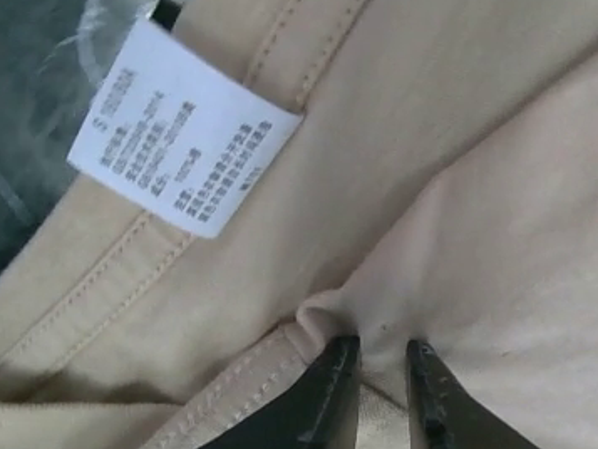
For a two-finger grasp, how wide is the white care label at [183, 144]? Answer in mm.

32 millimeters

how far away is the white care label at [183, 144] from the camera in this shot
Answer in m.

0.117 meters

